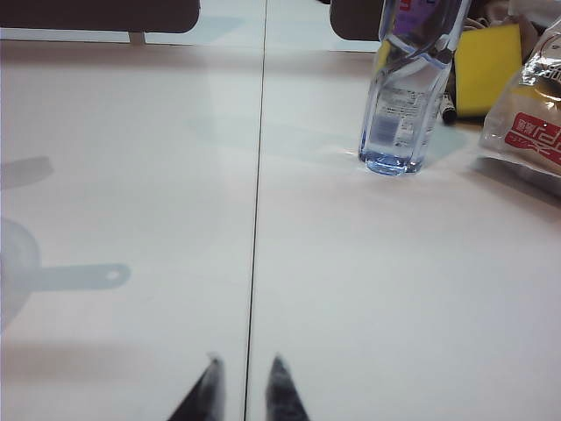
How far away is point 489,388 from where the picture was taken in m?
0.21

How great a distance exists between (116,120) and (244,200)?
0.652 feet

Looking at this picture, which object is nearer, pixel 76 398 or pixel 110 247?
pixel 76 398

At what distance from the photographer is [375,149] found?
0.37 metres

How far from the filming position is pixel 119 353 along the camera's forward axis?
219 mm

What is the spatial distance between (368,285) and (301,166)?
0.490ft

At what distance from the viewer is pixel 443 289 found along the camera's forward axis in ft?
0.86

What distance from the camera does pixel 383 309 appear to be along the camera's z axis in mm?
249

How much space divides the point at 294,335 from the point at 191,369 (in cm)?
6.0

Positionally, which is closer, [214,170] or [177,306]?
[177,306]

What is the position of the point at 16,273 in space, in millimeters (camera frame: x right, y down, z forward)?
(-175, 41, 259)

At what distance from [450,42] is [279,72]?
304 mm

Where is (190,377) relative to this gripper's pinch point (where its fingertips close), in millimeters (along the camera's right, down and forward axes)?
(-41, 51, 114)

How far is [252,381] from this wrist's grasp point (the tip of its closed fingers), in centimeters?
12.5

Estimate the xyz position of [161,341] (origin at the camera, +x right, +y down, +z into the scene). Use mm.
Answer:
(-70, 74, 225)

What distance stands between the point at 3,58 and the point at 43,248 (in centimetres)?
44.0

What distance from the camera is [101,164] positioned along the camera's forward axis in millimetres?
362

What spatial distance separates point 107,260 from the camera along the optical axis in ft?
0.89

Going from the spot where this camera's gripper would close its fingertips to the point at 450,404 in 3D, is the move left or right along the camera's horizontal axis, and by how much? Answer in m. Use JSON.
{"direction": "right", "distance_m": 0.093}

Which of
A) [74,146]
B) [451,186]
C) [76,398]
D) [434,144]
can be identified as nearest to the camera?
[76,398]

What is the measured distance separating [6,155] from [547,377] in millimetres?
450

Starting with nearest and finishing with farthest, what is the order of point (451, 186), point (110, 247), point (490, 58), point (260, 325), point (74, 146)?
point (260, 325) < point (110, 247) < point (451, 186) < point (74, 146) < point (490, 58)

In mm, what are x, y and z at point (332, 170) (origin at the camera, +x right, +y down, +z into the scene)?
(44, -36, 372)

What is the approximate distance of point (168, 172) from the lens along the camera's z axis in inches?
14.08

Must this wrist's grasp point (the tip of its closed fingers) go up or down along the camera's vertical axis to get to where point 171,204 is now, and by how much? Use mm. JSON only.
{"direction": "up", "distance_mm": 41}

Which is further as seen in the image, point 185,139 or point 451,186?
point 185,139

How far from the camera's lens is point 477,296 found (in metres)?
0.26
